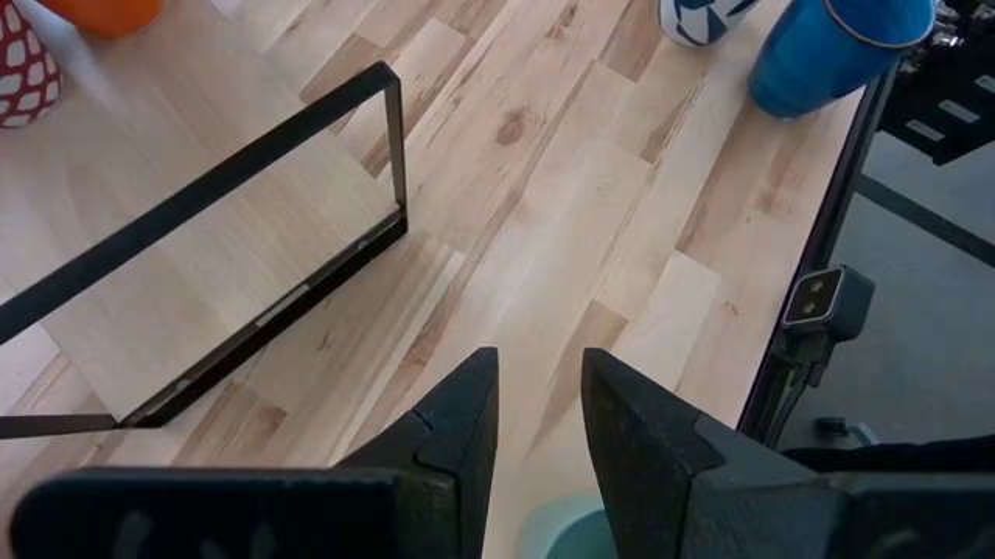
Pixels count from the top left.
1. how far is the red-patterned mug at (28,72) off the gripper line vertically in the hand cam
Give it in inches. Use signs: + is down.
-2.8
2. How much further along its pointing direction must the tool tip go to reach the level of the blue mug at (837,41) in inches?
11.2
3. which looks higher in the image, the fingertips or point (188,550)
the fingertips
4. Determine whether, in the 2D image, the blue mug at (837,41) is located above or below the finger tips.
above
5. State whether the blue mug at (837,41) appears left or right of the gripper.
right
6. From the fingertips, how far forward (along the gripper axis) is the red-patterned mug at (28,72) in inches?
8.4
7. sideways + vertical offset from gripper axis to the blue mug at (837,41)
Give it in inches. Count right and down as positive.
(8.7, -3.8)
